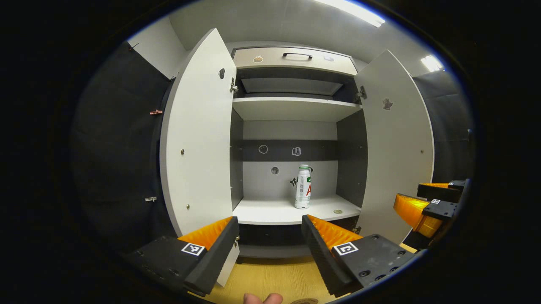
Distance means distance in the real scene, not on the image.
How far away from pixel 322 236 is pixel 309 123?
0.657m

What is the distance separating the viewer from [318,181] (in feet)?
2.170

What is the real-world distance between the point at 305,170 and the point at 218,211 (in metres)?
0.362

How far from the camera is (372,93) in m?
0.308

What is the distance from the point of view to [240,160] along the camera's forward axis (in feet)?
1.978

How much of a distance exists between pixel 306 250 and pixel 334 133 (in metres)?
0.668

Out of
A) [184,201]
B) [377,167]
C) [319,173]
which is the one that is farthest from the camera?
[319,173]

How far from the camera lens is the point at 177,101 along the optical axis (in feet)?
0.484

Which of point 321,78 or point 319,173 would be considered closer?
point 321,78

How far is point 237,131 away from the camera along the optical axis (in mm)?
556

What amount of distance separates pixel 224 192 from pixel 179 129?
24.1 cm

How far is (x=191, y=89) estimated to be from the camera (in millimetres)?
176

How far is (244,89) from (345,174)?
680mm

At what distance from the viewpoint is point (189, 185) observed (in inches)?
7.43

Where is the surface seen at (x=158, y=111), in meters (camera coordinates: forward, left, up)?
(0.707, 0.838, 0.364)

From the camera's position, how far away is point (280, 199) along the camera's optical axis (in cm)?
62.6

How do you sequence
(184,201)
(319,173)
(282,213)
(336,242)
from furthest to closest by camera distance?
(319,173) → (282,213) → (184,201) → (336,242)

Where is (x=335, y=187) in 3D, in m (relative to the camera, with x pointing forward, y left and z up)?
(0.660, -0.362, -0.206)

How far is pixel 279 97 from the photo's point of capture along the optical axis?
0.423 m

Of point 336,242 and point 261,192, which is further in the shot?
point 261,192

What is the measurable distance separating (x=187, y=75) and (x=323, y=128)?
66.4 centimetres

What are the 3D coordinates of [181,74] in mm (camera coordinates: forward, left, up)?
(141, 137, 141)

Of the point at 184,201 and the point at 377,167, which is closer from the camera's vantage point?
the point at 184,201
